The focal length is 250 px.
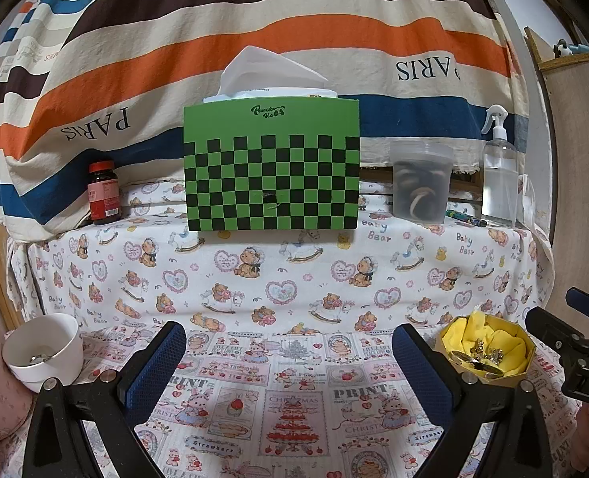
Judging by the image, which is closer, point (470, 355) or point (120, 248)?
point (470, 355)

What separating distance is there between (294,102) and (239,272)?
0.626 ft

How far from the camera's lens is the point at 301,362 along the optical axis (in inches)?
9.49

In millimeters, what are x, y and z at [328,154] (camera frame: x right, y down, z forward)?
(32, -80, 220)

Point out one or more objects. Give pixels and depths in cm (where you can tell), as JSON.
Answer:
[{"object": "red pill bottle", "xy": [104, 193], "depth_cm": 29.1}, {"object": "white bowl", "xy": [44, 352]}, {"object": "green checkered tissue box", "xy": [271, 166], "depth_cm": 22.2}]

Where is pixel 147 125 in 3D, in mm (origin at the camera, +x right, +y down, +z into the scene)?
(-214, -172, 285)

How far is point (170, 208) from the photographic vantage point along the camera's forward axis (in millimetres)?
361

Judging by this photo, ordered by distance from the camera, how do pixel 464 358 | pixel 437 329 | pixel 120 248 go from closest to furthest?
pixel 464 358 → pixel 120 248 → pixel 437 329

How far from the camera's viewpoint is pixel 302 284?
0.28 meters

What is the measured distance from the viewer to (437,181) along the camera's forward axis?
0.878 feet

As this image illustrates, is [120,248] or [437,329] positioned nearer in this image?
[120,248]

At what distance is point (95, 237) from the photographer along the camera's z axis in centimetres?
26.2

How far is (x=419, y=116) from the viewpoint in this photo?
0.31 metres

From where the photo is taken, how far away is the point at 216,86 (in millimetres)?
304

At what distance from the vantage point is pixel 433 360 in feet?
0.23

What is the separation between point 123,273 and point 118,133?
0.20 meters

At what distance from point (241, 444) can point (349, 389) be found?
0.11 metres

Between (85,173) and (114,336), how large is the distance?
0.845 feet
